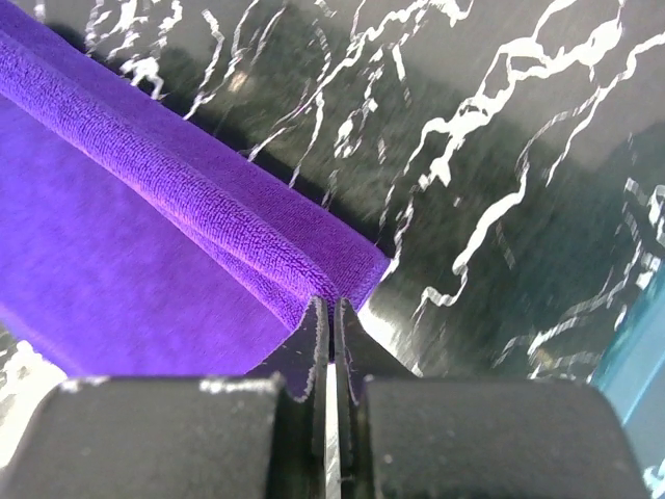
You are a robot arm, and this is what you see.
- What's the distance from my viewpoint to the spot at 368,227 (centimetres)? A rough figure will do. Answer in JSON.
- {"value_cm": 23}
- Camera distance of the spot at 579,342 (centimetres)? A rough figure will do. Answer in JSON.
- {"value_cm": 21}
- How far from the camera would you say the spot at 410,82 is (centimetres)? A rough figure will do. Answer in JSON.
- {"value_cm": 22}
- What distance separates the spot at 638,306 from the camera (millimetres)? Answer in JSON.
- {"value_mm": 202}
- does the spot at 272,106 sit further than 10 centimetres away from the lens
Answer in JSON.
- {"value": true}
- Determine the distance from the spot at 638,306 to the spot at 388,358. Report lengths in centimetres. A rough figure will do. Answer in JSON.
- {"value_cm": 18}
